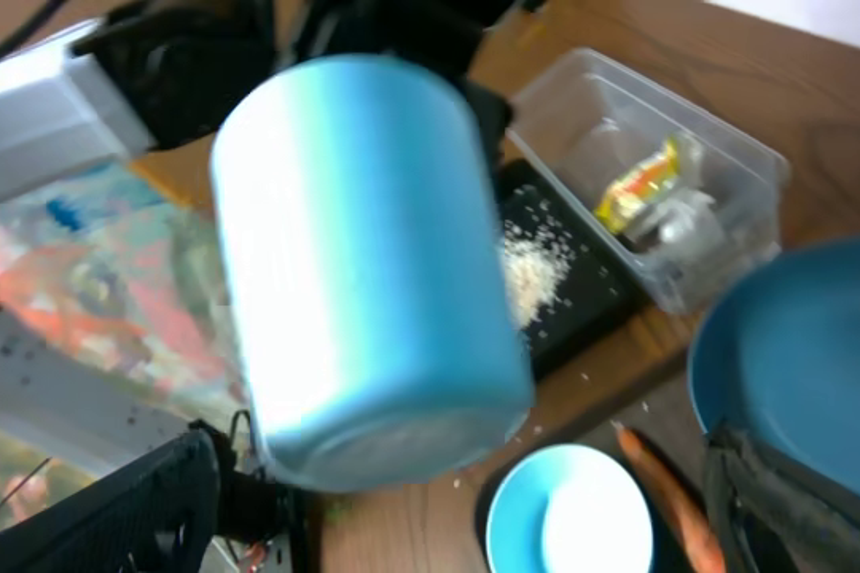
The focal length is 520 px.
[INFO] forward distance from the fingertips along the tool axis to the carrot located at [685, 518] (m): 0.17
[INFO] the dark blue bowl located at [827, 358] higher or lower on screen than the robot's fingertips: higher
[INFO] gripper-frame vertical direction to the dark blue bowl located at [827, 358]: down
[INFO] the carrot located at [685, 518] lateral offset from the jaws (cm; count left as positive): -15
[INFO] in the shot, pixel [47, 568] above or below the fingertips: below
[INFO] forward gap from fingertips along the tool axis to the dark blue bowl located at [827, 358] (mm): 240
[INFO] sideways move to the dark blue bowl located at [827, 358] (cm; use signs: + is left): -27
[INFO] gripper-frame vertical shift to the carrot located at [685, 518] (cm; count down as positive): 21
